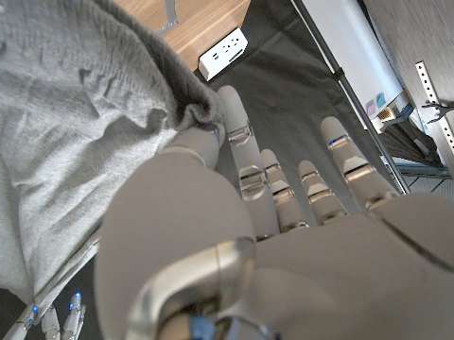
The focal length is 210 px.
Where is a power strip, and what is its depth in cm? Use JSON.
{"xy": [227, 50], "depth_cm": 59.1}
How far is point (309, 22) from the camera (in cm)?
61.6
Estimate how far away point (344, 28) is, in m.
1.234
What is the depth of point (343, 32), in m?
1.234
